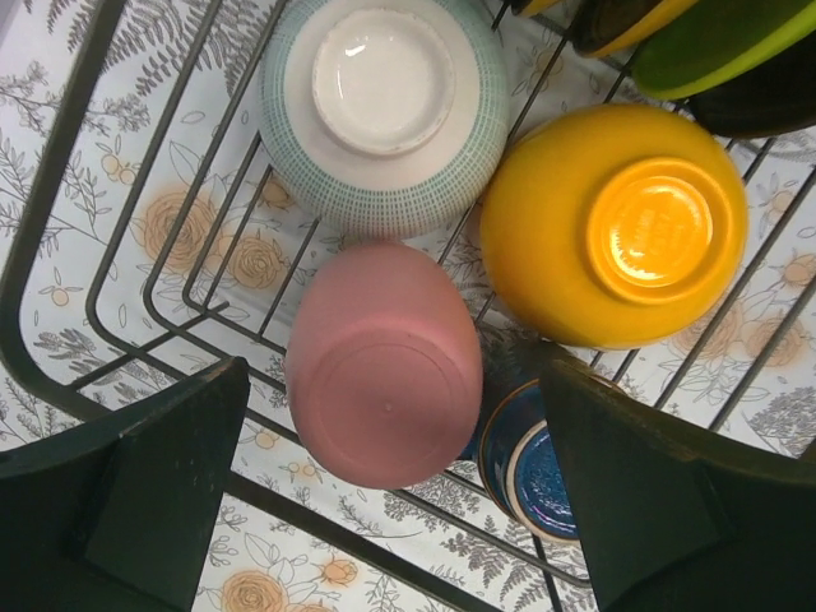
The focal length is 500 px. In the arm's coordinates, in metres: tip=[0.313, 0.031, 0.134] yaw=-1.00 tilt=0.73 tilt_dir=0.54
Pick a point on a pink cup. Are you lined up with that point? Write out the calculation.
Pink cup: pixel (384, 356)
Going straight down, the gripper lands at: (393, 371)
Error right in the image ~ -0.002 m
Error up in the image ~ 0.007 m
Image right, in the arm's axes = (cos(yaw), sin(yaw)) = (cos(-1.00), sin(-1.00)) = (0.540, -0.841)
Image up, in the arm's axes = (-sin(yaw), cos(yaw)) = (0.841, 0.540)
Move = error right * image right + error up * image up = -0.002 * (0.540, -0.841) + 0.007 * (0.841, 0.540) = (0.005, 0.005) m
Goal = tip + move = (0.313, 0.031) + (0.005, 0.005) = (0.318, 0.036) m
Length of the move = sqrt(0.005**2 + 0.005**2) = 0.007 m
Lined up (within 0.02 m)? 0.007 < 0.02, so yes
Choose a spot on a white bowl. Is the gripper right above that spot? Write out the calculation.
White bowl: pixel (386, 98)
Going straight down, the gripper lands at: (393, 371)
Error right in the image ~ -0.002 m
Error up in the image ~ 0.086 m
Image right, in the arm's axes = (cos(yaw), sin(yaw)) = (cos(-1.00), sin(-1.00)) = (0.540, -0.841)
Image up, in the arm's axes = (-sin(yaw), cos(yaw)) = (0.841, 0.540)
Move = error right * image right + error up * image up = -0.002 * (0.540, -0.841) + 0.086 * (0.841, 0.540) = (0.071, 0.048) m
Goal = tip + move = (0.313, 0.031) + (0.071, 0.048) = (0.384, 0.079) m
Length of the move = sqrt(0.071**2 + 0.048**2) = 0.086 m
Lined up (within 0.02 m)? 0.086 >= 0.02, so no
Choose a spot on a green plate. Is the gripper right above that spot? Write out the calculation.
Green plate: pixel (718, 38)
Going straight down, the gripper lands at: (393, 371)
Error right in the image ~ 0.105 m
Error up in the image ~ 0.103 m
Image right, in the arm's axes = (cos(yaw), sin(yaw)) = (cos(-1.00), sin(-1.00)) = (0.540, -0.841)
Image up, in the arm's axes = (-sin(yaw), cos(yaw)) = (0.841, 0.540)
Move = error right * image right + error up * image up = 0.105 * (0.540, -0.841) + 0.103 * (0.841, 0.540) = (0.143, -0.033) m
Goal = tip + move = (0.313, 0.031) + (0.143, -0.033) = (0.456, -0.002) m
Length of the move = sqrt(0.143**2 + (-0.033)**2) = 0.147 m
Lined up (within 0.02 m)? 0.147 >= 0.02, so no
